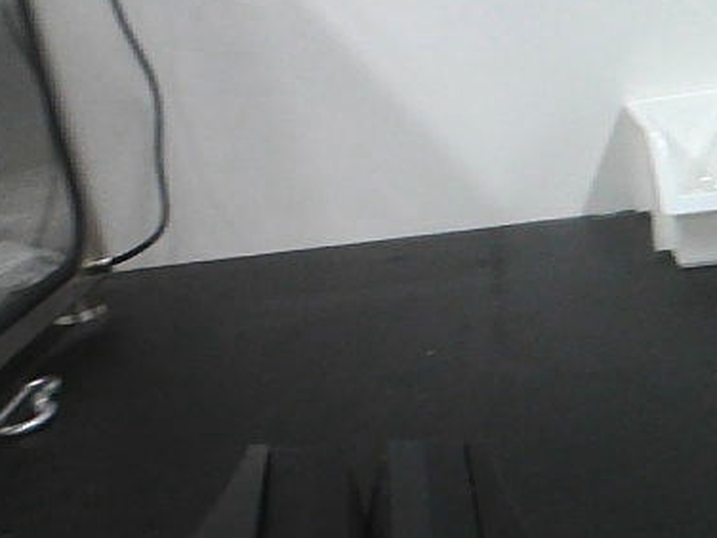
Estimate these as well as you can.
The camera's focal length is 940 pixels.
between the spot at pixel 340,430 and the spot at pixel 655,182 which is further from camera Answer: spot at pixel 655,182
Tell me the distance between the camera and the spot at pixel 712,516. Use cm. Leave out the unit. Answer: 45.1
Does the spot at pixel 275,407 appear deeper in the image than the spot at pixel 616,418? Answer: yes
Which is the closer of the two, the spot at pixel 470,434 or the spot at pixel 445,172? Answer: spot at pixel 470,434
